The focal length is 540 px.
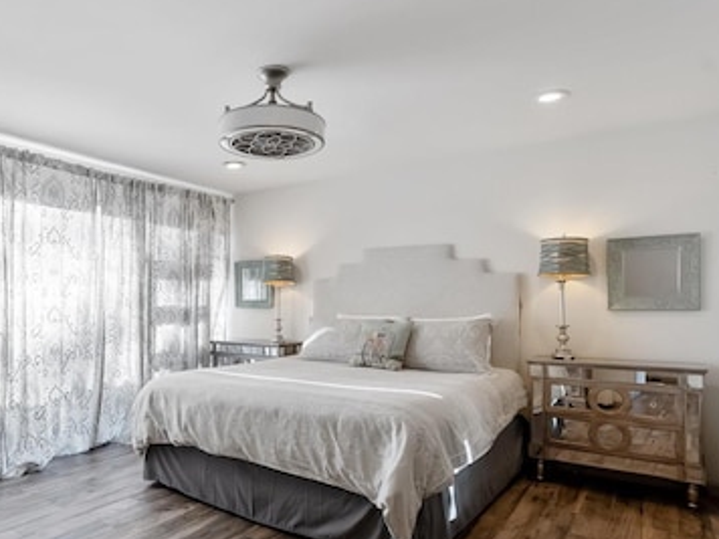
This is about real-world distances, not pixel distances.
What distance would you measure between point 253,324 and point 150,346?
1273mm

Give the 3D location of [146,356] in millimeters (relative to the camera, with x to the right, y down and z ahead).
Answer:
(-1854, 753, 4359)

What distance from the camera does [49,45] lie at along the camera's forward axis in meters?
2.25

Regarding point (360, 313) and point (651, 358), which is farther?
point (360, 313)

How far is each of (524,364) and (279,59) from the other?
2832 mm

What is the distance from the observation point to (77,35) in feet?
7.17

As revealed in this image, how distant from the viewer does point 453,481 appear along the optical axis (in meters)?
2.70

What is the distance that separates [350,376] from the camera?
11.5ft

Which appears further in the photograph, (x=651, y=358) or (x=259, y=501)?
(x=651, y=358)

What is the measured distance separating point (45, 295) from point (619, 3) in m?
3.72

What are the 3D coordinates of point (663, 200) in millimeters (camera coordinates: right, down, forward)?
(1907, -433, 3932)

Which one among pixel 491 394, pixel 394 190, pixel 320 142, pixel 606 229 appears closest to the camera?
pixel 320 142

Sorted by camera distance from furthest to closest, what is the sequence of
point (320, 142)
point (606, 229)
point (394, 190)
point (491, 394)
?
point (394, 190)
point (606, 229)
point (491, 394)
point (320, 142)

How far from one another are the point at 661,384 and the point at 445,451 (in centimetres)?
163

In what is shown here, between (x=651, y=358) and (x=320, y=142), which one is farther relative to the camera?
(x=651, y=358)

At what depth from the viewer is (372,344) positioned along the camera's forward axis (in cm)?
398

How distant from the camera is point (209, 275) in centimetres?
520

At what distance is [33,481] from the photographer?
3181 mm

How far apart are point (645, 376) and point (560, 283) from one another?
83 centimetres

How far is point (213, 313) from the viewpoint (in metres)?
5.27

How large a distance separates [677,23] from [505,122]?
1240mm

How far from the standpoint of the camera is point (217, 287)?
17.6 feet

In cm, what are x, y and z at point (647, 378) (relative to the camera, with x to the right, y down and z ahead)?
(168, 67, 360)
